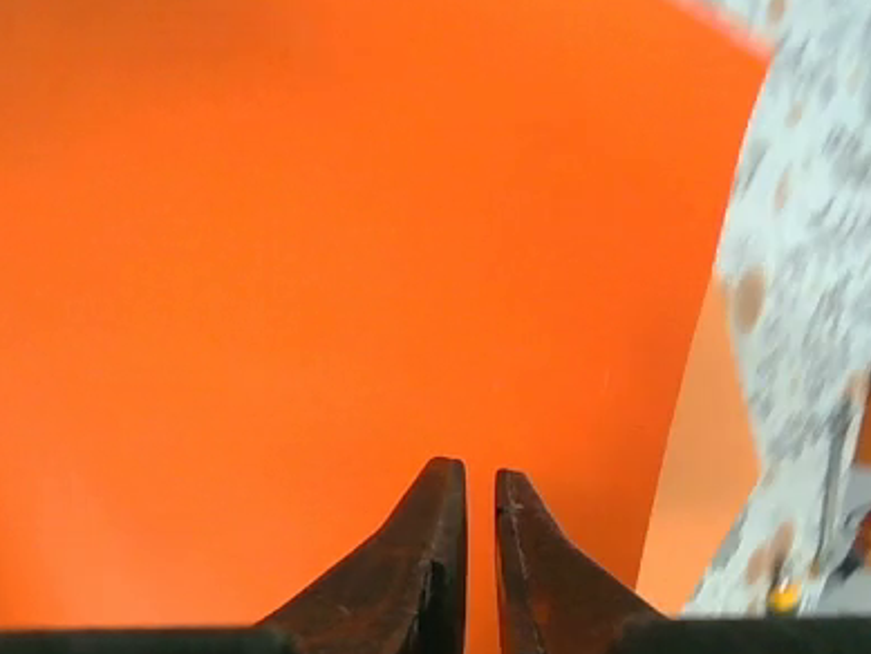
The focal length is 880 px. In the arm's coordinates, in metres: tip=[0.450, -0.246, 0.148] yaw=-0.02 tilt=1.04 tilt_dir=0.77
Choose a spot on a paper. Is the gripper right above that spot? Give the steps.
Paper: pixel (213, 169)
Where the gripper would land: (135, 384)
Offset right in the image ≈ 0.020 m
Offset up in the image ≈ 0.053 m
Image right, in the arm's axes = (cos(yaw), sin(yaw)) = (cos(-0.02), sin(-0.02)) = (1.000, -0.020)
Image up, in the arm's axes = (-sin(yaw), cos(yaw)) = (0.020, 1.000)
Move = offset right × image right + offset up × image up = 0.020 × (1.000, -0.020) + 0.053 × (0.020, 1.000) = (0.021, 0.053) m
New position = tip + move = (0.450, -0.246) + (0.021, 0.053) = (0.471, -0.193) m
Length of the move = √(0.021² + 0.053²) = 0.057 m
Lined up (within 0.02 m)? 0.057 ≥ 0.02, so no
